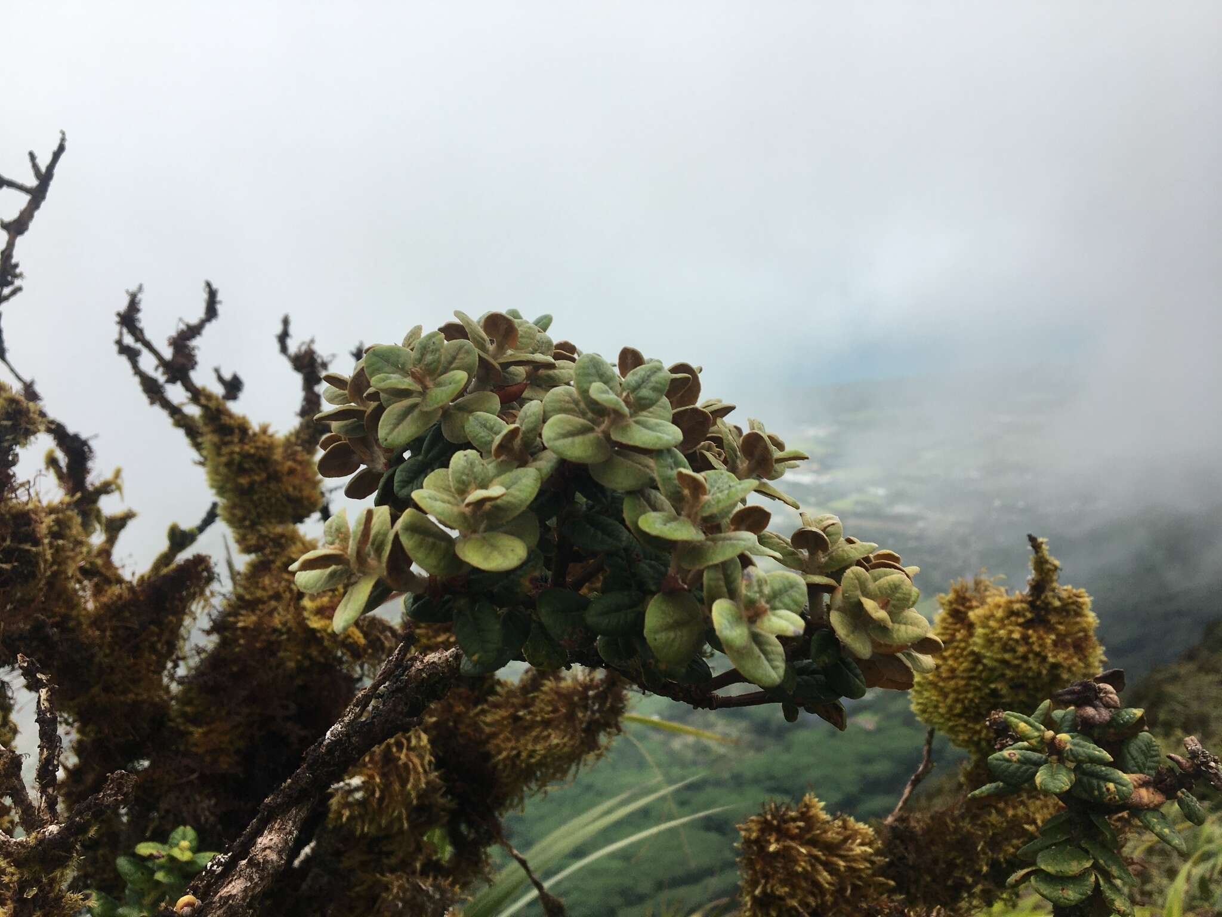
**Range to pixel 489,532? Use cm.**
41

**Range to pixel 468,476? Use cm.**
42

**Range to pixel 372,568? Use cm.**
44

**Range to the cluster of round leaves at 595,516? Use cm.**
45

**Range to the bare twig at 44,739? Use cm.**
52

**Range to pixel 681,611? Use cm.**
41

